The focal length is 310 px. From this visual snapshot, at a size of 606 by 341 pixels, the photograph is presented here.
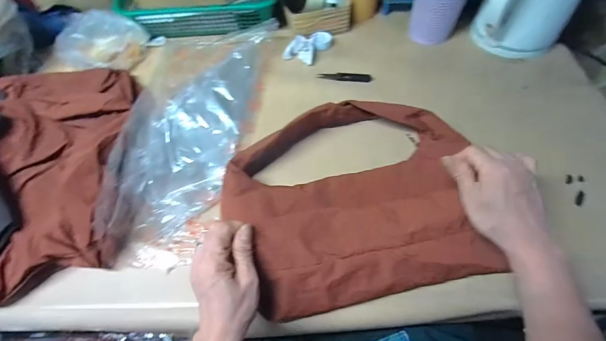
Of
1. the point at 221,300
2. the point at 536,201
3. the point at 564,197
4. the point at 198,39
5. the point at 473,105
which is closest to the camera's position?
the point at 221,300

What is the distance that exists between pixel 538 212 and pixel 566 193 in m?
0.195

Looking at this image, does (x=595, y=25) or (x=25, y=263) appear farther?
(x=595, y=25)

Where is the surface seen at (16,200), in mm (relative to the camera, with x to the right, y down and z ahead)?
(-437, 46, 452)

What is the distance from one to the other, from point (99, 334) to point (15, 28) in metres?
0.625

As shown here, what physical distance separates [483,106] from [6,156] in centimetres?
81.4

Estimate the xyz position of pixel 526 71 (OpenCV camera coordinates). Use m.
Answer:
(0.417, -0.185, 0.584)

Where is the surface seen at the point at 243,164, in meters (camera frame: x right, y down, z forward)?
(-0.089, -0.010, 0.456)

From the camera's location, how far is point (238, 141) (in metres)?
0.529

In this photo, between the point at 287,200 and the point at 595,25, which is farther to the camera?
the point at 595,25

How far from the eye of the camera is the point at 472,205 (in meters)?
0.344

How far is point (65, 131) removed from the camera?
1.689 feet

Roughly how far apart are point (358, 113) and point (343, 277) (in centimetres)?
26.9

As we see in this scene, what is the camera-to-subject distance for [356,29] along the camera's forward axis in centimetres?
71.6

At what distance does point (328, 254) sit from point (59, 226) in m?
0.372

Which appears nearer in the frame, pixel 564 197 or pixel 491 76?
pixel 564 197

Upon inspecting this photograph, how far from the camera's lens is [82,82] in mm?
595

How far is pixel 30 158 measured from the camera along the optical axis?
1.606ft

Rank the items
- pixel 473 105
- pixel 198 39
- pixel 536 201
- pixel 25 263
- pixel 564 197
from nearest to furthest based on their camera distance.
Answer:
pixel 536 201 → pixel 25 263 → pixel 564 197 → pixel 473 105 → pixel 198 39

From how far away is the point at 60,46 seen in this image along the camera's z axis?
2.114 feet

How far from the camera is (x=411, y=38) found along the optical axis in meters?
0.697

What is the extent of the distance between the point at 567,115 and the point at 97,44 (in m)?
0.893

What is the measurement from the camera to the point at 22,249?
0.403 m
